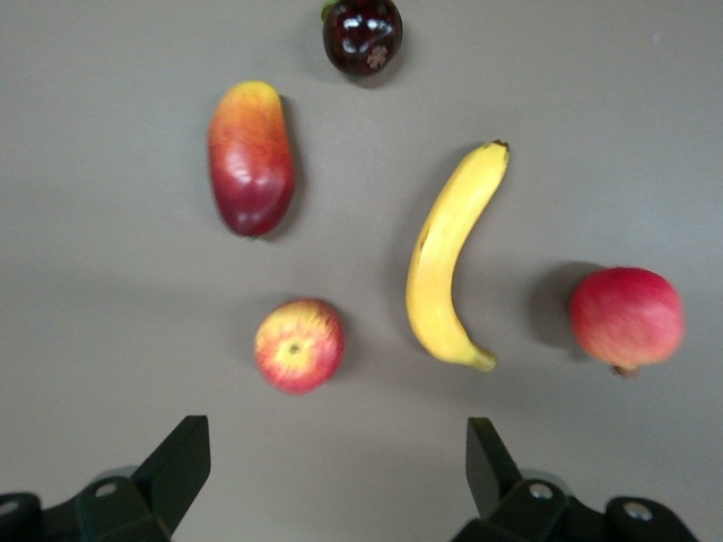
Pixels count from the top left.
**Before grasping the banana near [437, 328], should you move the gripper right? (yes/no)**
yes

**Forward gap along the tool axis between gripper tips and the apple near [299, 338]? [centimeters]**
17 centimeters

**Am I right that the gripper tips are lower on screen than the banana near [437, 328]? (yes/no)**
yes

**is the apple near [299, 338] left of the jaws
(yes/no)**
yes

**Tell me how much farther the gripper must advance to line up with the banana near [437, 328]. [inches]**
8 inches

